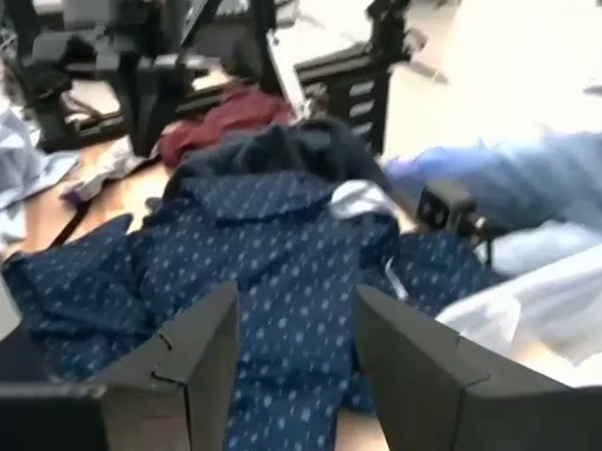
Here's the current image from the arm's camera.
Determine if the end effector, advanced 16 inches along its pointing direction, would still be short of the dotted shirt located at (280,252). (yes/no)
No.
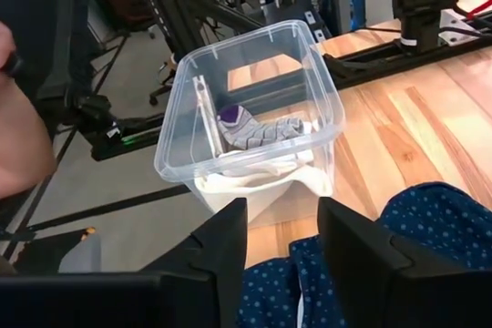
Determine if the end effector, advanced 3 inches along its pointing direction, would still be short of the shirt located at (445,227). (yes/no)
Yes.
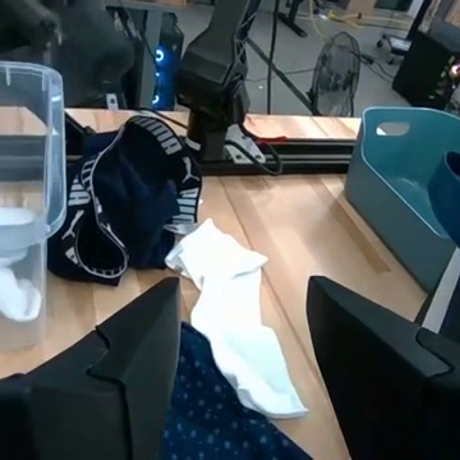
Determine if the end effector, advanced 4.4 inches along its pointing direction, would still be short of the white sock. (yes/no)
Yes.
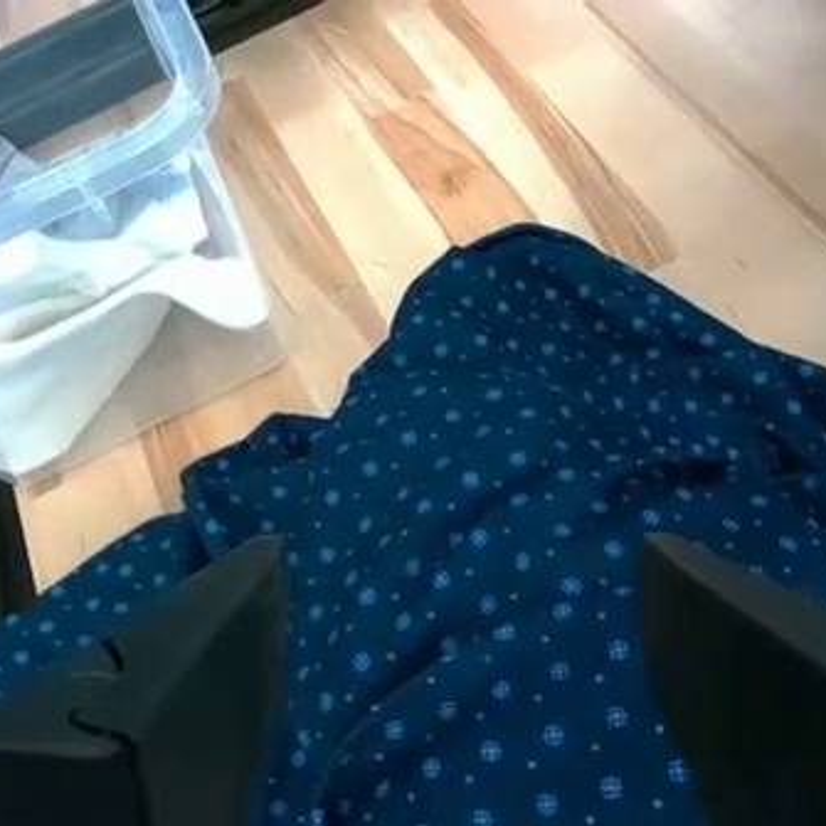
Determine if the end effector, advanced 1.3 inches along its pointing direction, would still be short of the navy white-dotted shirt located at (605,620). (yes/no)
Yes.
